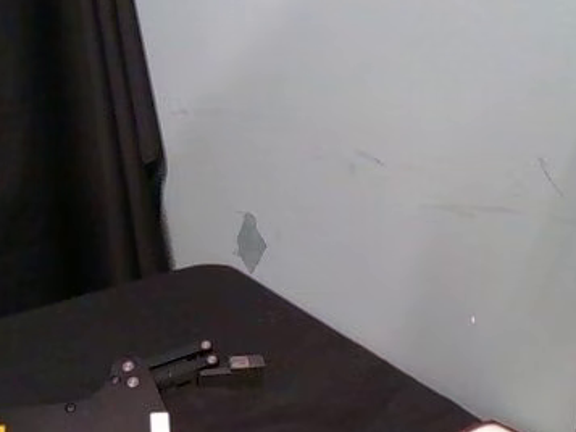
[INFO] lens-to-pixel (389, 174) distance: 0.511 meters
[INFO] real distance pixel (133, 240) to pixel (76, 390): 0.407 meters
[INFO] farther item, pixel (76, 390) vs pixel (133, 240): pixel (133, 240)
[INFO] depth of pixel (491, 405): 0.467 meters
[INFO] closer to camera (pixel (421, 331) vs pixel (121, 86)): pixel (421, 331)
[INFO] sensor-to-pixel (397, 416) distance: 0.471 meters
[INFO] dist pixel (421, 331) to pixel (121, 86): 0.544 meters
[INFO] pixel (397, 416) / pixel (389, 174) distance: 0.189 meters
